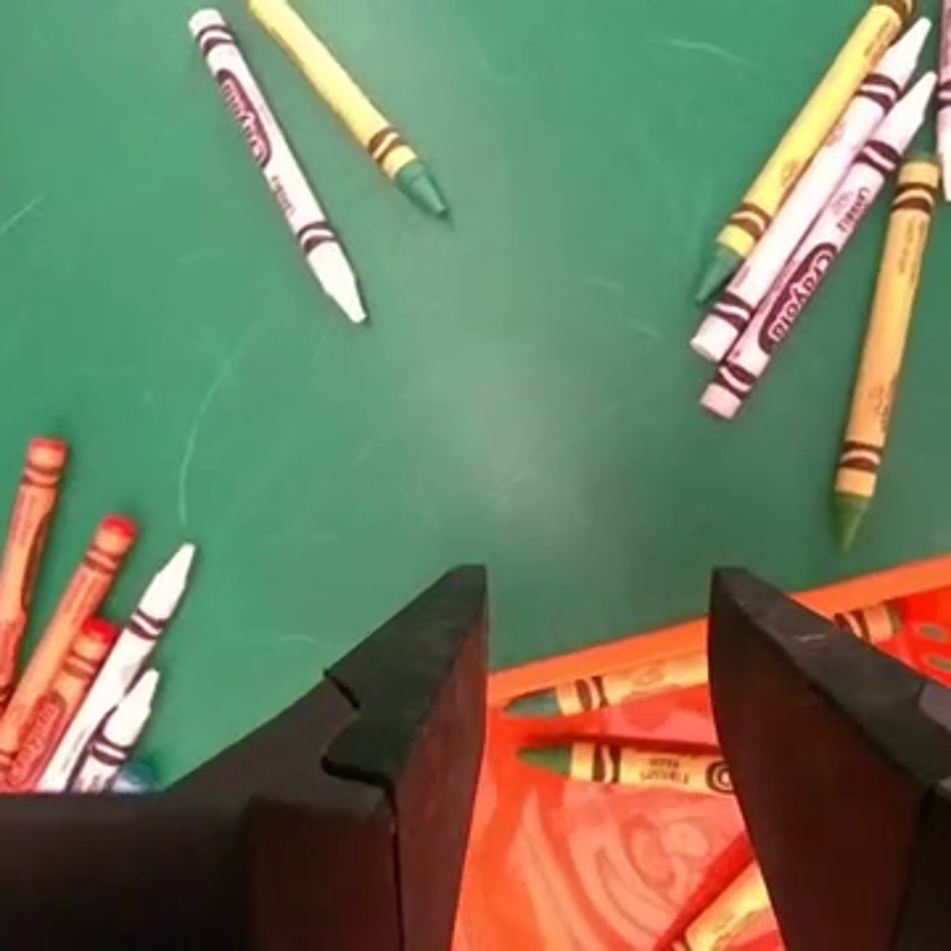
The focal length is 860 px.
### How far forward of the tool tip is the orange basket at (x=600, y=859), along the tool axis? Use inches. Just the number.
2.5

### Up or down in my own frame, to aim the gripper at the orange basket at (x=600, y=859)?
down

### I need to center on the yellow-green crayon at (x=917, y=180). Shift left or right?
right

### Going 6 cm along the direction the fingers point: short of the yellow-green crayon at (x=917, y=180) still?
Yes.

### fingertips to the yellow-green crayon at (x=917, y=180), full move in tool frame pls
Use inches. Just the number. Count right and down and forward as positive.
(3.0, -1.9, 4.3)

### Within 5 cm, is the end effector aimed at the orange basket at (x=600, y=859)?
No.

